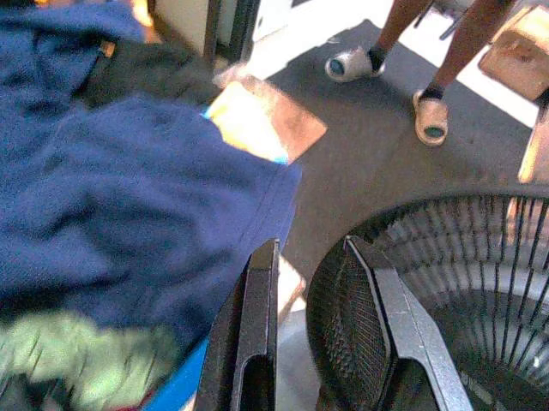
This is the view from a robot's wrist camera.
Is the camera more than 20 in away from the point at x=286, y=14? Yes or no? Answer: yes
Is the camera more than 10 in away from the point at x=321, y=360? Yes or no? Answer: yes
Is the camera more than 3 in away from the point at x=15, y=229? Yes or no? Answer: yes
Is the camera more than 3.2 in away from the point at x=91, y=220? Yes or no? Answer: yes
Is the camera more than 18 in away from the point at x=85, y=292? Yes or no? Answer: no
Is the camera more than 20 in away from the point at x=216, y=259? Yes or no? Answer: no
